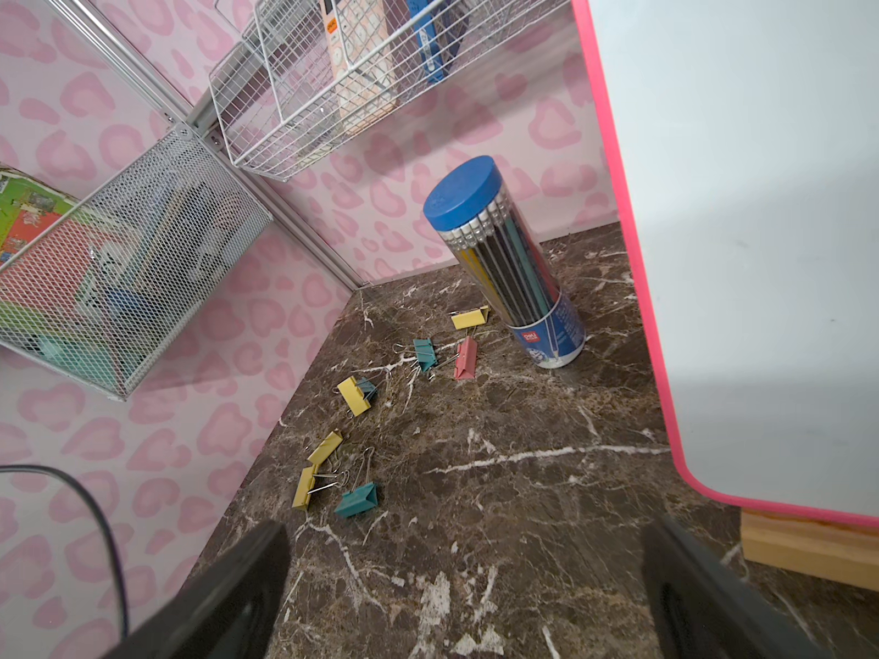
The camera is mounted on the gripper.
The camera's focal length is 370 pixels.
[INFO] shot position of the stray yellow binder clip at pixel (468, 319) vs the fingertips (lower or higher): Higher.
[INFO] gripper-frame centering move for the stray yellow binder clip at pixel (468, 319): Right by 1.0 centimeters; down by 12.9 centimeters.
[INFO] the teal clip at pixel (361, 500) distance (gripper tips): 37.6 centimeters.
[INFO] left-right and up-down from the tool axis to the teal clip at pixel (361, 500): Left by 11.5 centimeters; down by 26.8 centimeters.
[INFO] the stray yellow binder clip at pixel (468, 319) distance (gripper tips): 42.5 centimeters.
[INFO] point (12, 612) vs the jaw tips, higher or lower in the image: Lower.
